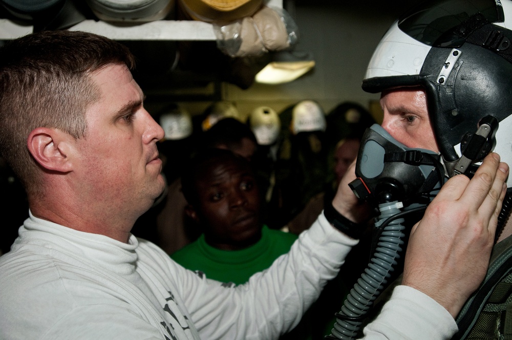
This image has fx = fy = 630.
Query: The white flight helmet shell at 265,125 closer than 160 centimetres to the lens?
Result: no
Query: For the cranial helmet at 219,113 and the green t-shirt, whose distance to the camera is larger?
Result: the cranial helmet
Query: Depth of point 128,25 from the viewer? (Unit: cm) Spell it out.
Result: one hundred sixty-six centimetres
